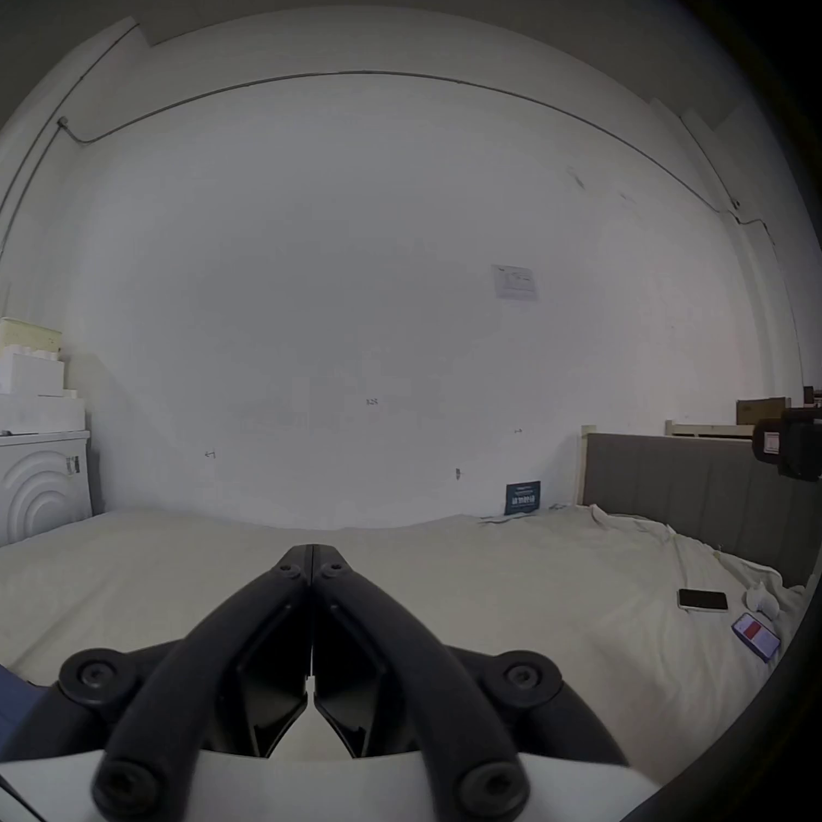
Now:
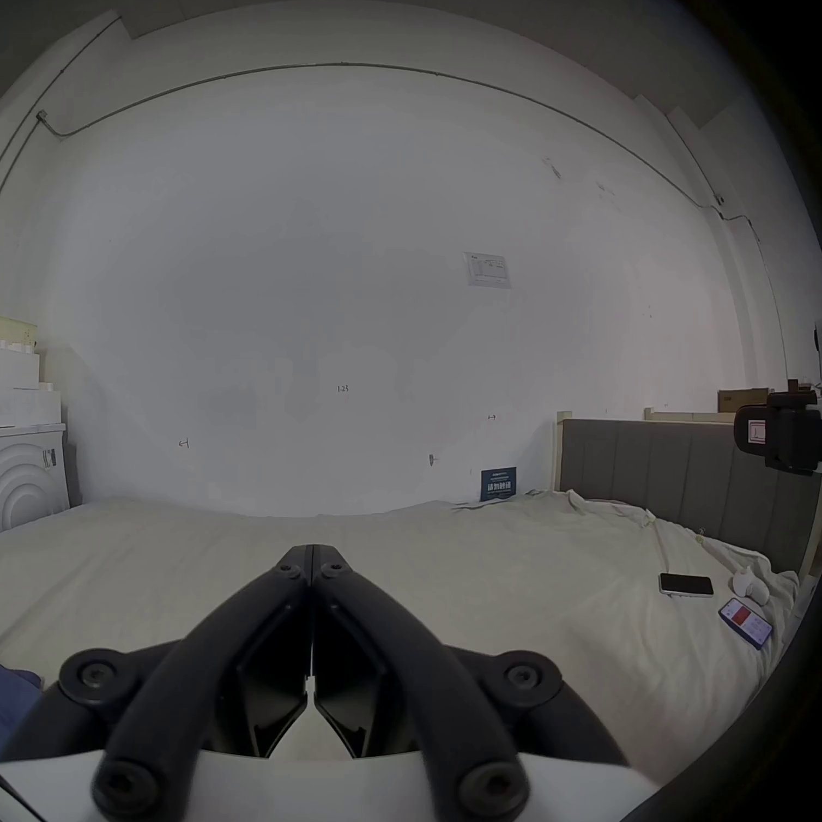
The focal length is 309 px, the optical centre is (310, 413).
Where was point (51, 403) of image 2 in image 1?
[75, 410]
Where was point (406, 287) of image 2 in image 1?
[433, 300]
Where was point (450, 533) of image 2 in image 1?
[476, 548]
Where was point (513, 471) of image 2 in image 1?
[537, 485]
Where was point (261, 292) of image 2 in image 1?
[288, 304]
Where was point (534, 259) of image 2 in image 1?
[558, 271]
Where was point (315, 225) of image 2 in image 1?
[342, 236]
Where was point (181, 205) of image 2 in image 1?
[206, 214]
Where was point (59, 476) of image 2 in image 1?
[82, 483]
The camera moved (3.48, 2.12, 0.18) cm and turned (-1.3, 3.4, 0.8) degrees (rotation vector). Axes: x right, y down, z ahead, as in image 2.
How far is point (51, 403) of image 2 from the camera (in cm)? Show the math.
Same point in image 1: (75, 410)
Lens distortion: too large to triangulate
Depth ~ 107.5 cm
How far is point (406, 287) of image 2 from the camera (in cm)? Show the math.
Same point in image 1: (433, 300)
Lens distortion: too large to triangulate
Depth ~ 113.0 cm
